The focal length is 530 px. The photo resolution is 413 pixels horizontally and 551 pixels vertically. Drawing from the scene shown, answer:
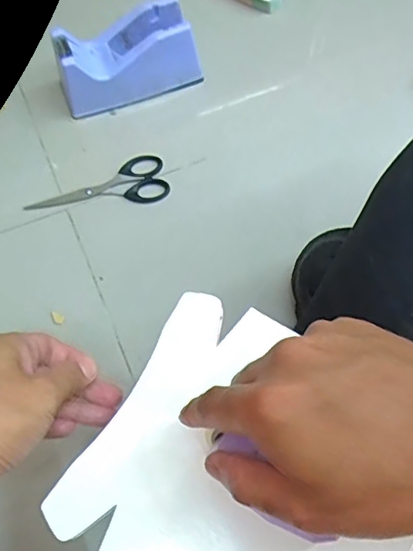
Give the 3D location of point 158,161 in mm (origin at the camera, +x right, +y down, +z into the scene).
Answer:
(-54, -129, 605)

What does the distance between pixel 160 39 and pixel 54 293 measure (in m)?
0.292

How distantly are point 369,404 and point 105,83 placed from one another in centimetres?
50.9

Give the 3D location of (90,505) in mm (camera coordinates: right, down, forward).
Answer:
(-65, 130, 300)

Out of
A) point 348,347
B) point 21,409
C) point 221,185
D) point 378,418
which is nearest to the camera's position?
point 378,418

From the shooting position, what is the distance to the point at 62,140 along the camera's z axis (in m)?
0.621

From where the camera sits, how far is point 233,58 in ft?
2.215

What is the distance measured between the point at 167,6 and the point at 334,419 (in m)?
0.538

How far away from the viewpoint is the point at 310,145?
0.631 m

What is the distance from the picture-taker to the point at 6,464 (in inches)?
10.74

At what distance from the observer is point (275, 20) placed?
0.686 metres

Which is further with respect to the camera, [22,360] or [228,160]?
[228,160]

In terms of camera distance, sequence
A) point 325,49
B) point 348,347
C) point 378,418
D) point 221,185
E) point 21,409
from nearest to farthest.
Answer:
1. point 378,418
2. point 348,347
3. point 21,409
4. point 221,185
5. point 325,49

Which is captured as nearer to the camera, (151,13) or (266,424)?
(266,424)

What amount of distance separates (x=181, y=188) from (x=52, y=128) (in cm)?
17.1

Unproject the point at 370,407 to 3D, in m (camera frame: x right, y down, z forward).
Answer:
(0.062, 0.050, 0.197)

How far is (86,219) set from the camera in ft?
1.899

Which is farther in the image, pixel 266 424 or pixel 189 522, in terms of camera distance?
pixel 189 522

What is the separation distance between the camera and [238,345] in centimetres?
33.9

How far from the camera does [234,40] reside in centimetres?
67.9

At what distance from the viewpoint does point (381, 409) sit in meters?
0.195

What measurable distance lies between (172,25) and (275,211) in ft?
0.786
